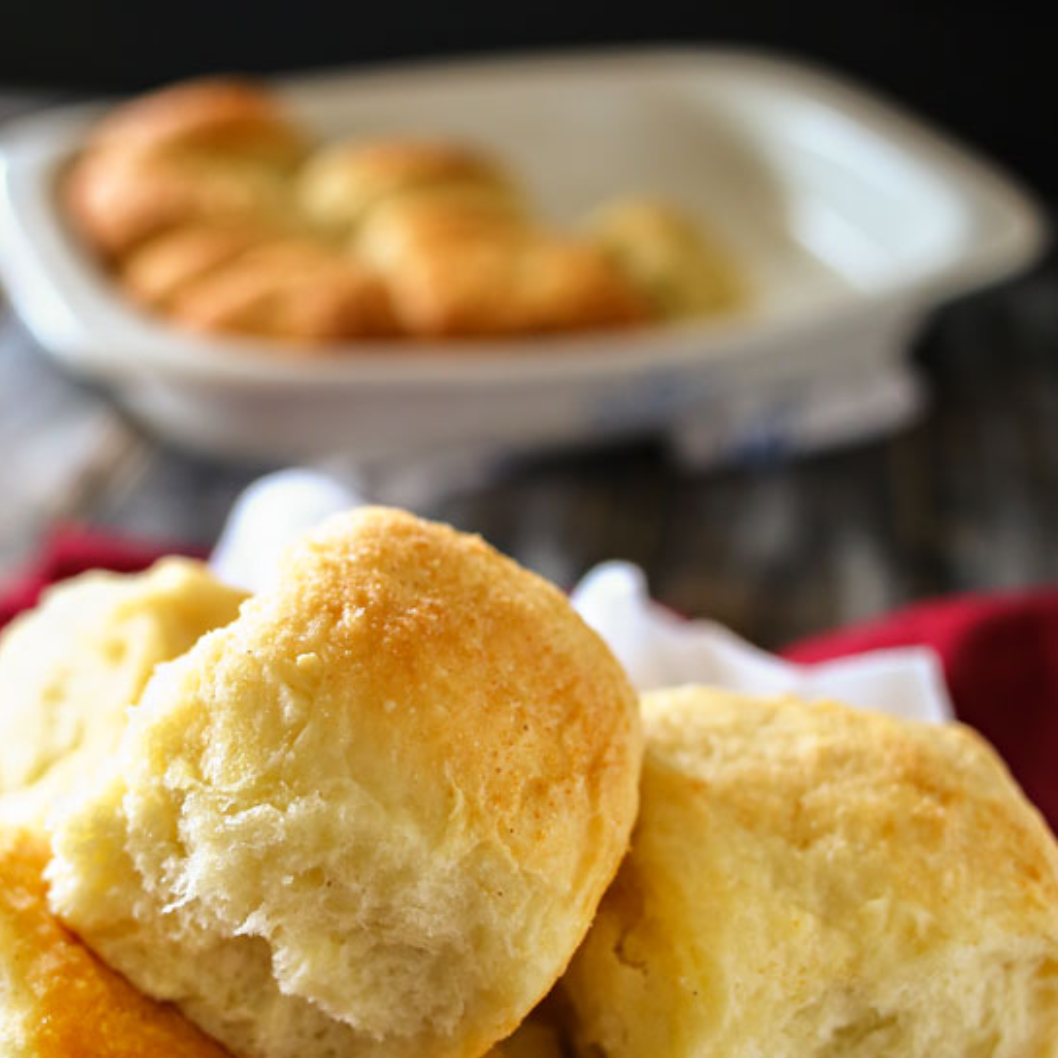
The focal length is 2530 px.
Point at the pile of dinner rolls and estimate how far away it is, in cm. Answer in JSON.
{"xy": [363, 230], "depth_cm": 78.1}
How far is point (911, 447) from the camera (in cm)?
74.3
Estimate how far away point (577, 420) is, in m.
0.694
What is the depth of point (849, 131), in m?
0.835
